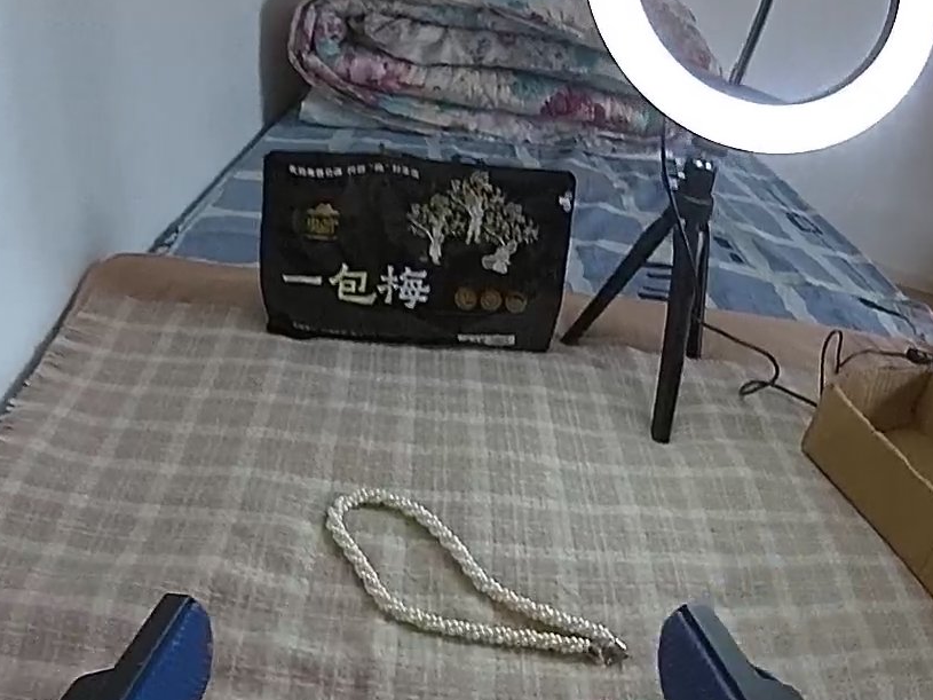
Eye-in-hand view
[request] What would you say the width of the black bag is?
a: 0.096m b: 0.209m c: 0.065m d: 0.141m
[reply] d
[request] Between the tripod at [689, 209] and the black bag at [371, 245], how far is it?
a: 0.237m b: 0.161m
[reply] a
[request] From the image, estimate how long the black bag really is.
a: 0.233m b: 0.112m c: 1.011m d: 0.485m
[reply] a
